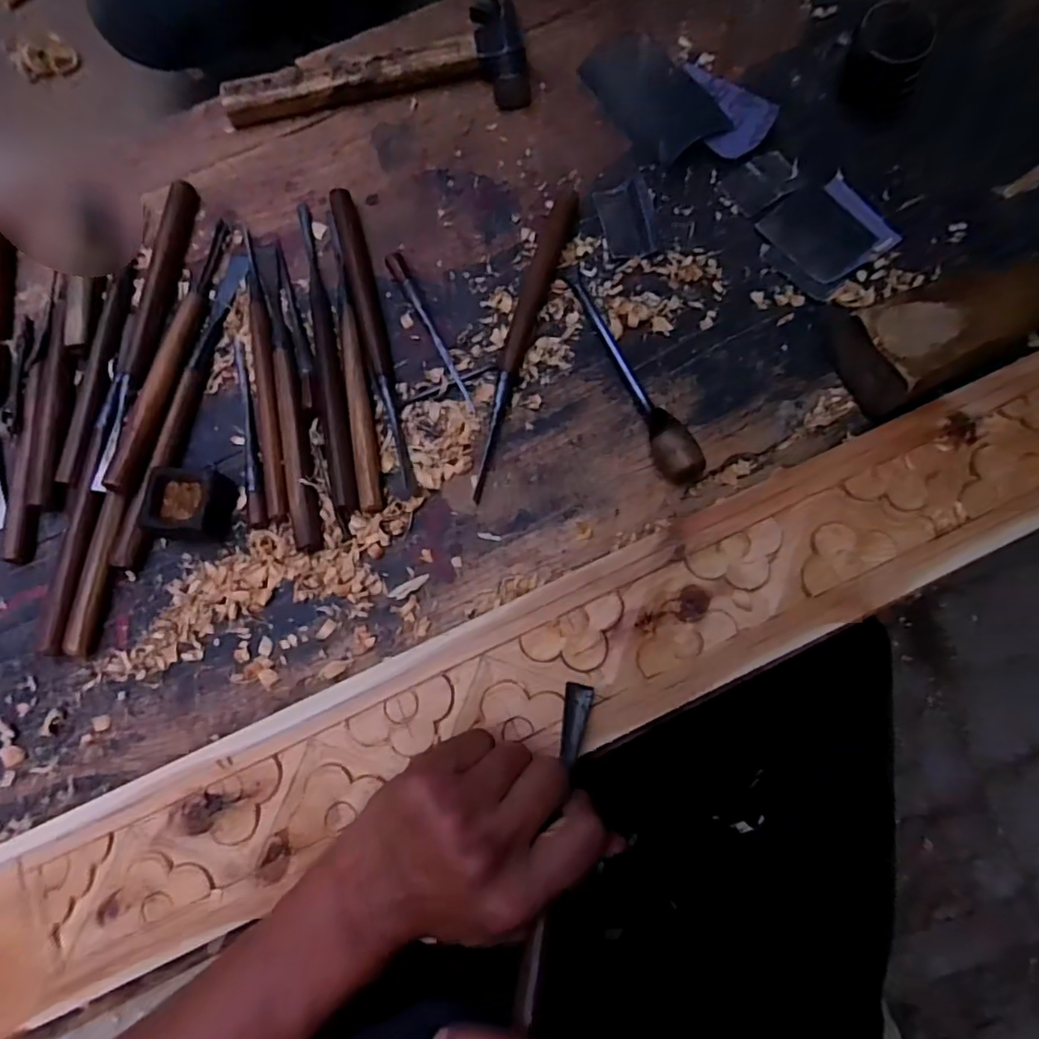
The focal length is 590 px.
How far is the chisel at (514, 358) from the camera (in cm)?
43.3
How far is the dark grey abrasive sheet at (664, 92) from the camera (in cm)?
48.1
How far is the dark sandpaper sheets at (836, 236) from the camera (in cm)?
44.6
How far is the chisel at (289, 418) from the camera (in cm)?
42.6
